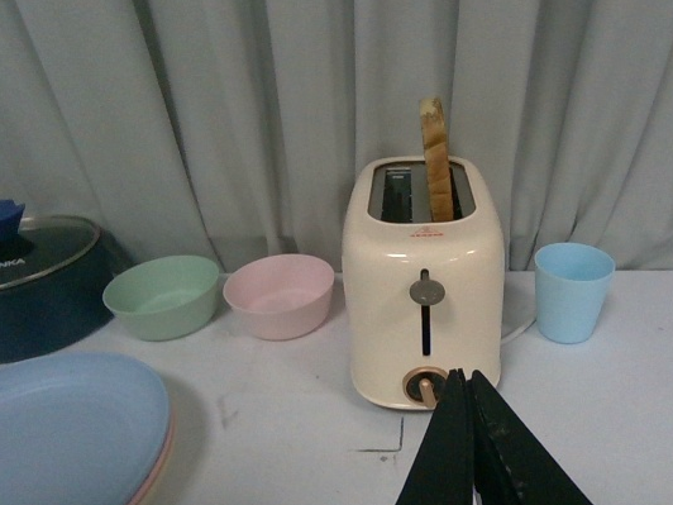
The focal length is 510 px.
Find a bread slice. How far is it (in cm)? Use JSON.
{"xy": [433, 124], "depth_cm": 39.9}
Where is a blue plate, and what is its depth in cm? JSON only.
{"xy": [84, 418], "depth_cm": 42.8}
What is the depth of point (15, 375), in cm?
44.7
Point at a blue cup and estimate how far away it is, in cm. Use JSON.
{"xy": [573, 299], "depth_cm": 47.4}
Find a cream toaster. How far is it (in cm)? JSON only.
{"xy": [424, 280], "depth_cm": 34.8}
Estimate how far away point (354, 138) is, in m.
0.526
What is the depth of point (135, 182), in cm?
55.3
